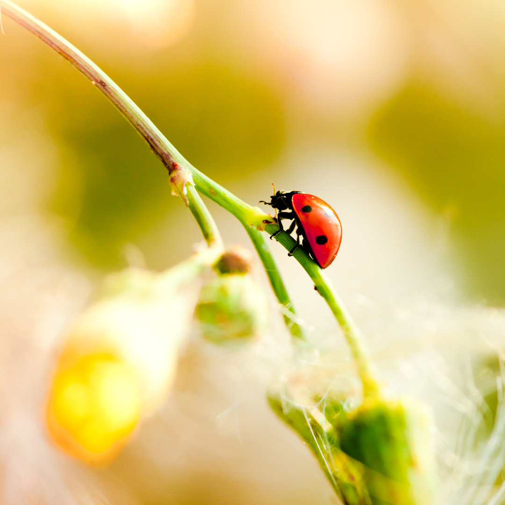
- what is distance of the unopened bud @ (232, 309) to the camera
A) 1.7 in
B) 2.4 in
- A
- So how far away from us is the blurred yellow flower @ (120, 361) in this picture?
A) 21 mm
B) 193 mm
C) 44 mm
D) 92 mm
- C
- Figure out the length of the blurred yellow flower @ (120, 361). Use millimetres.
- 17 mm.
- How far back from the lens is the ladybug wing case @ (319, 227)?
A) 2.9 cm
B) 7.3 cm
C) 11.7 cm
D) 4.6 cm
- D
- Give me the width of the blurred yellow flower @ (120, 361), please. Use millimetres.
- 9 mm.
